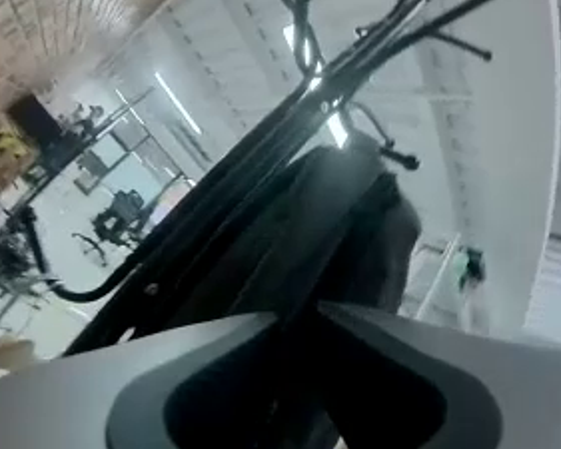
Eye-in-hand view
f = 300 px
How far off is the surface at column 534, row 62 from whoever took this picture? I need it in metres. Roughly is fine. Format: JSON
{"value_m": 1.01}

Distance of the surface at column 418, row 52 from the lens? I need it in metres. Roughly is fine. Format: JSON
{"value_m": 1.59}

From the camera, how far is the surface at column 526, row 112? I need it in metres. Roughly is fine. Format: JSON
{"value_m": 1.26}

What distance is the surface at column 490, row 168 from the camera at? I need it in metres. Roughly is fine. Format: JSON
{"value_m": 1.79}

